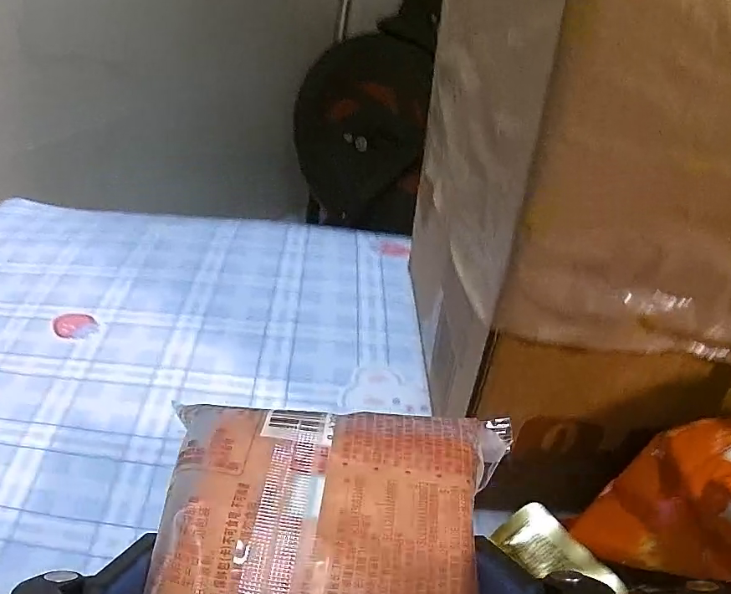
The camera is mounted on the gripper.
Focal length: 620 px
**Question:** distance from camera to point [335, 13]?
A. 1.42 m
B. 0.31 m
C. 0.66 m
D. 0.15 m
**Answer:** A

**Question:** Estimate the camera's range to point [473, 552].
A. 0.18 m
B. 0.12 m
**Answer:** B

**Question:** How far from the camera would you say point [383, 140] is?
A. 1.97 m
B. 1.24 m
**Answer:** B

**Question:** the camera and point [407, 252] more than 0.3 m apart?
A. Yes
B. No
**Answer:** A

